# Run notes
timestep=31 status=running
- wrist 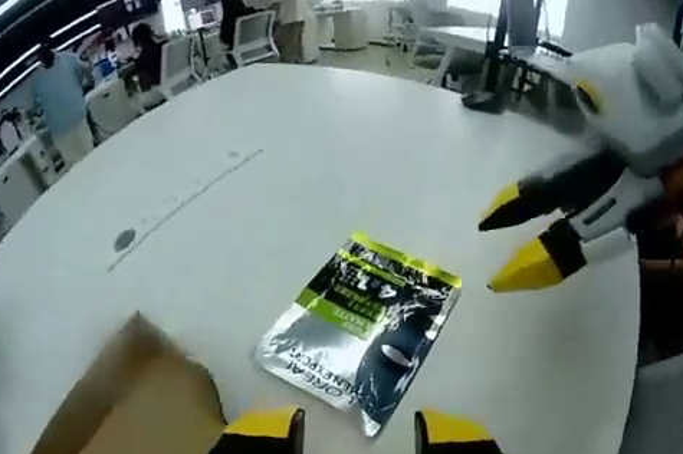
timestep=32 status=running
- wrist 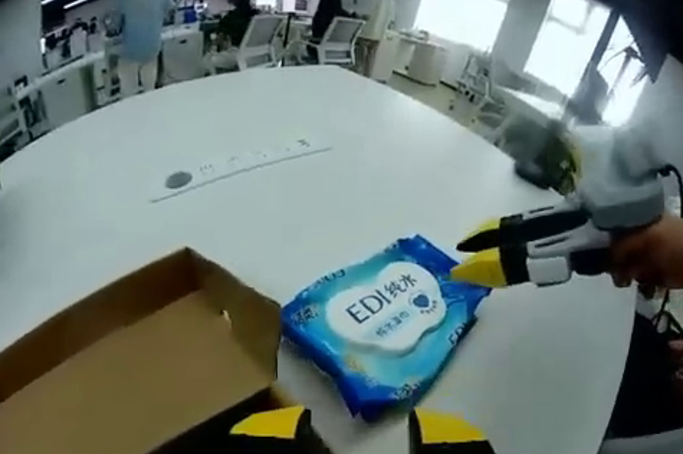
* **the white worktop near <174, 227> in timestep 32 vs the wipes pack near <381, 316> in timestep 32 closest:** the wipes pack
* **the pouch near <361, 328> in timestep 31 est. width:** 12.1cm
